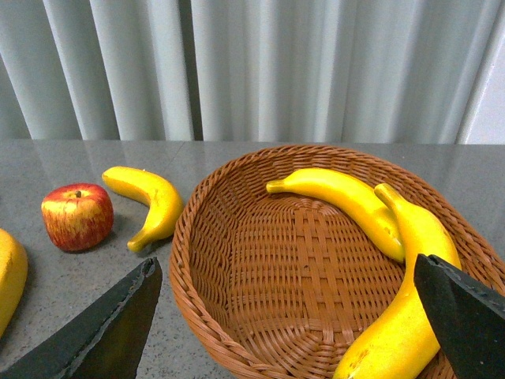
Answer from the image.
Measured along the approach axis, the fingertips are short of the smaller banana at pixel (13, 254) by 145 mm.
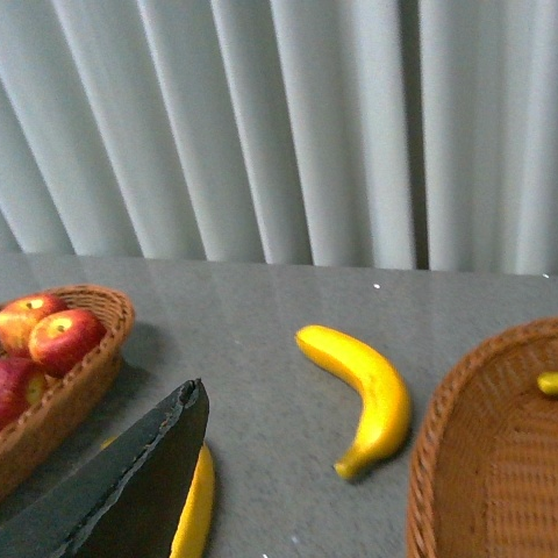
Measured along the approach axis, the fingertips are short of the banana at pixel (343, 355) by 262 mm.
